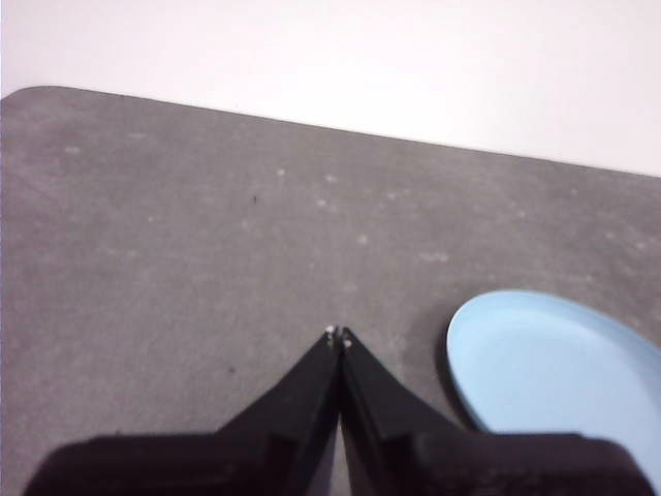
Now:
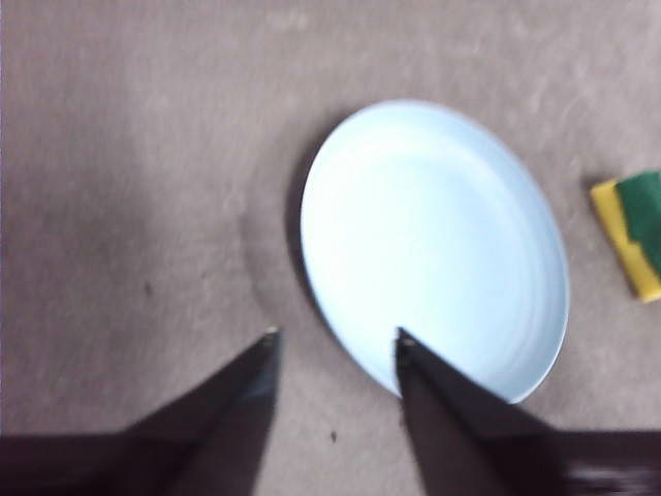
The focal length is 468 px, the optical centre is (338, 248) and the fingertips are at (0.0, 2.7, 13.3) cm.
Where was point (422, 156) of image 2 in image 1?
[552, 331]
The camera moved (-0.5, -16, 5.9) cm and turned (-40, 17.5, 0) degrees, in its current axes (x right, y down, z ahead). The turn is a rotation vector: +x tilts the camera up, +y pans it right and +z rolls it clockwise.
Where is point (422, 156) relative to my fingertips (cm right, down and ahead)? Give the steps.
In image 1: (552, 331)
Lens distortion: small
With the camera's turn undone = (552, 331) rotated by (40, -17.5, 0) degrees = (407, -16)
Shift in y = -16 - 156 = -172 px
Pixels from centre = -16 - 248 = -264 px
Depth = (focal length * move down - pixels from centre * move ahead) / shift = (468 * (-16) - (-264) * 5.9) / (-172) = (-7488 - (-1557.6)) / (-172) = -5930.4 / (-172) = 34.5 cm
Right of the camera = (x - centre x) * depth / focal length = (422 - 338) * 34.5 / 468 = 6.2 cm
Down from the camera = (y - centre y) * depth / focal length = (156 - 248) * 34.5 / 468 = -6.8 cm
Offset = (right, down, depth) - fingertips = (6.2, -6.8, 34.5) - (0.0, 2.7, 13.3) = (6.2, -9.5, 21.2) cm
If I closed now, would that point be between the fingertips? no
